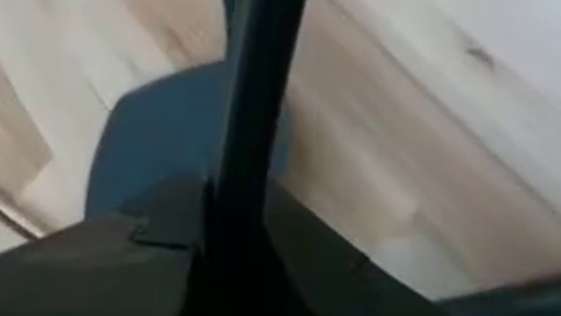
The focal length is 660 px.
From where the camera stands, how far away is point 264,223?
0.087 m

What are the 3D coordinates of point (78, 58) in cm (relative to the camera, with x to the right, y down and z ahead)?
(-11.5, -5.6, 36.2)

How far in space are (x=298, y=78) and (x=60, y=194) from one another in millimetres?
148

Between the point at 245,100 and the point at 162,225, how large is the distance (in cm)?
1.8

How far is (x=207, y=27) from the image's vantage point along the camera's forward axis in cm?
33.2

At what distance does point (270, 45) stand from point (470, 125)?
21.4 cm

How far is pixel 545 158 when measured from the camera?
0.881 ft

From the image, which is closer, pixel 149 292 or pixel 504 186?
pixel 149 292

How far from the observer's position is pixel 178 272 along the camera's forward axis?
6.4 cm

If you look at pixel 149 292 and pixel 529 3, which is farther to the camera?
pixel 529 3

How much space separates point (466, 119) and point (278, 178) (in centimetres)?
8.2

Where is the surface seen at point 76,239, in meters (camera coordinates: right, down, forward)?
(-0.022, 0.009, 0.071)

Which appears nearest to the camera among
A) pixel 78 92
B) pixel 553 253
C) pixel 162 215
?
pixel 162 215

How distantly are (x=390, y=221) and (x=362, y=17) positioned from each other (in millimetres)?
89

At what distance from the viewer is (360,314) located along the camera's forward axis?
0.066 metres

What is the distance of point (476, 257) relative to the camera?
0.896 ft

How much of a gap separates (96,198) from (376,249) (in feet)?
0.455

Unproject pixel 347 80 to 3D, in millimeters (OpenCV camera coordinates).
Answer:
(28, -35, 300)

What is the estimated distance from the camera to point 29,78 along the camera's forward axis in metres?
0.375

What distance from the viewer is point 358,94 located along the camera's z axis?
298 mm

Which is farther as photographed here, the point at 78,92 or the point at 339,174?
the point at 78,92

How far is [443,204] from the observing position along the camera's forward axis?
28.0 centimetres

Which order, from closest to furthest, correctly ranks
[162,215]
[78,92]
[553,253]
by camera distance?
[162,215] < [553,253] < [78,92]
